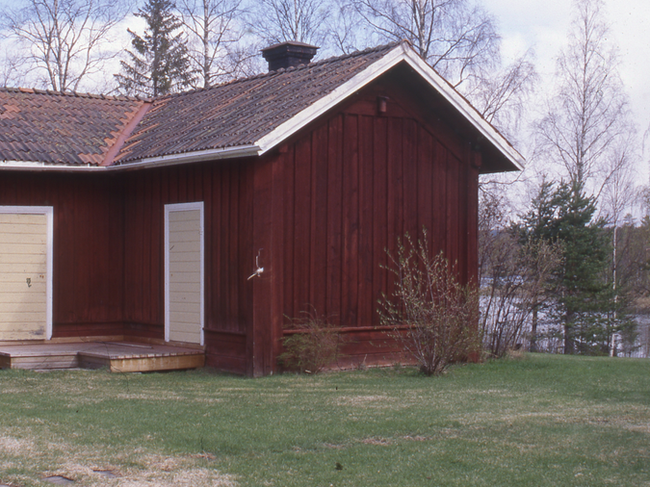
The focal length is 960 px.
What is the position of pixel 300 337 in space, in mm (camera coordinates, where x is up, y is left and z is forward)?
(-1210, 313, 12383)

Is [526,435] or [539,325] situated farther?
[539,325]

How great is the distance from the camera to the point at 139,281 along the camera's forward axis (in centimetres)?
1461

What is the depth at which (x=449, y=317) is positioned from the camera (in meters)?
12.4

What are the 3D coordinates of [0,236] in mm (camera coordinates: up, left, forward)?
(106, 4758, 13854)

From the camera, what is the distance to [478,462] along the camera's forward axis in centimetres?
673

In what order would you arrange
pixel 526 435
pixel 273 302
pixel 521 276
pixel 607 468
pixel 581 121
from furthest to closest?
pixel 581 121
pixel 521 276
pixel 273 302
pixel 526 435
pixel 607 468

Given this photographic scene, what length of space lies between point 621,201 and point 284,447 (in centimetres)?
2924

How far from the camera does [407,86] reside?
13.8 meters

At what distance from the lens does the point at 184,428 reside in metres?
8.03

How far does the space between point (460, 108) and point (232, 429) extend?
712cm

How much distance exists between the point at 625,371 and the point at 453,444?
6.83 meters

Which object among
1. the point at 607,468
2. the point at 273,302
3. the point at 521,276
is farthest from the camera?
the point at 521,276

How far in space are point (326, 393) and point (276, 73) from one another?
6.41 m

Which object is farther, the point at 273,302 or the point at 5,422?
the point at 273,302

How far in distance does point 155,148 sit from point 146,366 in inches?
125

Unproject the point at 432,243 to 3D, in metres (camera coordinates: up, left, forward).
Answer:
(0.01, -1.56, 14.07)

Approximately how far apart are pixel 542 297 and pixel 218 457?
2059 centimetres

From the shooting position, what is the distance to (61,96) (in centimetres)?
1656

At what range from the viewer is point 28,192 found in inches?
555

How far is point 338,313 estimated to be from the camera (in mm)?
13031

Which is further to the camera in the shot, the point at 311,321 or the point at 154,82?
the point at 154,82

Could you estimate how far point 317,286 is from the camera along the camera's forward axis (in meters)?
12.8
